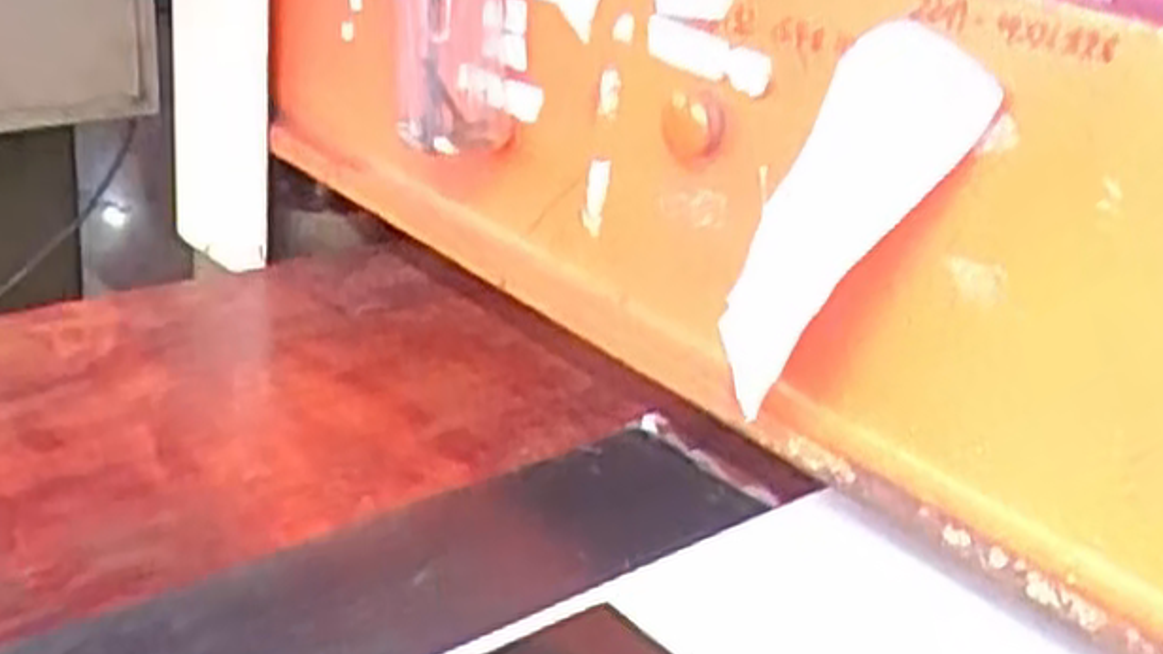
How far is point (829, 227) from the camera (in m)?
0.73
